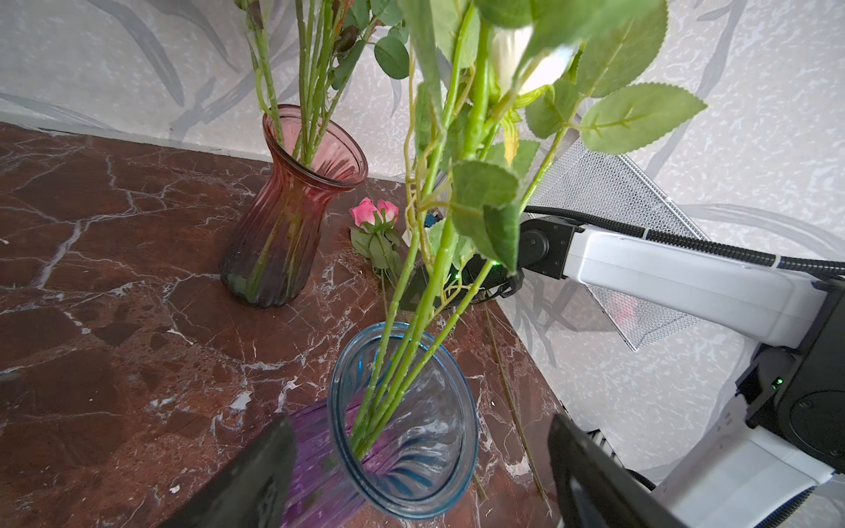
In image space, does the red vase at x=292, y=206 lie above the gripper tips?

yes

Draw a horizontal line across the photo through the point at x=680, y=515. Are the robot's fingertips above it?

yes

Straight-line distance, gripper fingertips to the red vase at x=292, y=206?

26.1cm

